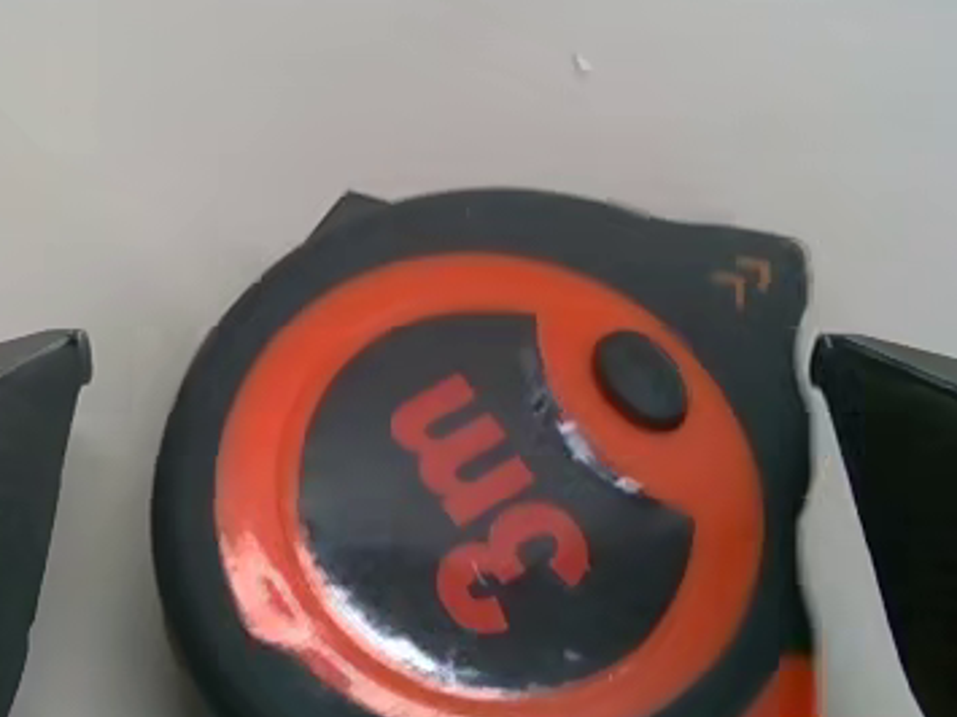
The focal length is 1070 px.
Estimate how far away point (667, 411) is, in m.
0.09
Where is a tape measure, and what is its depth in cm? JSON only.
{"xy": [483, 464], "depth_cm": 8.5}
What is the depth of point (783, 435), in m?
0.09
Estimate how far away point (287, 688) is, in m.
0.08
